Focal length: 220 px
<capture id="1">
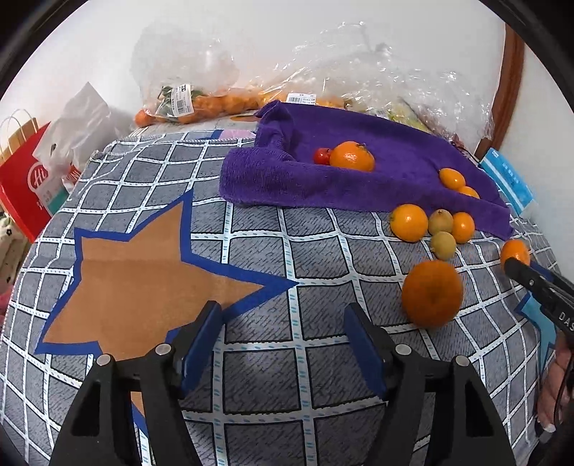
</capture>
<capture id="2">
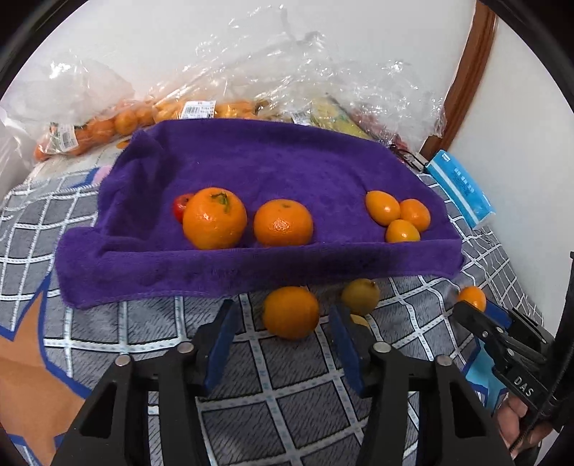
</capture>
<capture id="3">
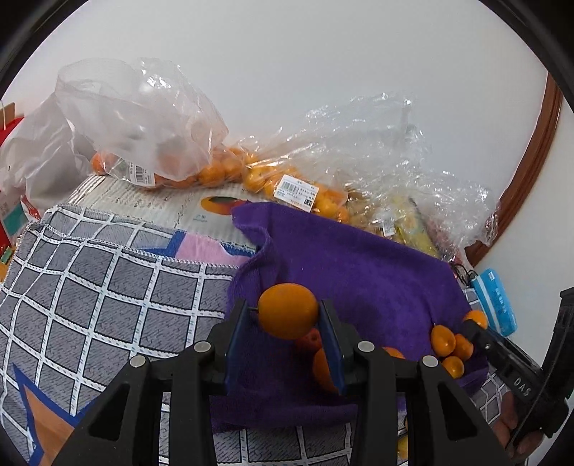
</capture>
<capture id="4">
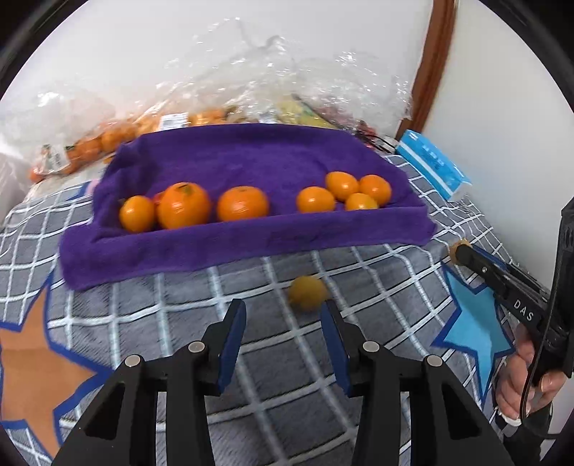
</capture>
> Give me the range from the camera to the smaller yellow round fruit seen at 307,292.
Depth: 5.7 inches.
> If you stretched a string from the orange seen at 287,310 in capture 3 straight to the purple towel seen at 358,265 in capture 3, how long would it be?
Straight line: 7.5 inches.
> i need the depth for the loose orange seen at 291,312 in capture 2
Depth: 4.6 inches.
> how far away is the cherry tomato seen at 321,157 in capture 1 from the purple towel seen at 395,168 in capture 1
About 4.4 inches.
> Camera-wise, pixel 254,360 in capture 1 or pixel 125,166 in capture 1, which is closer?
Pixel 254,360 in capture 1.
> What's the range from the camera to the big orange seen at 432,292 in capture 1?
Looks like 4.0 inches.
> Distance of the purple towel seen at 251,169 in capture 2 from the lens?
8.8 inches from the camera.
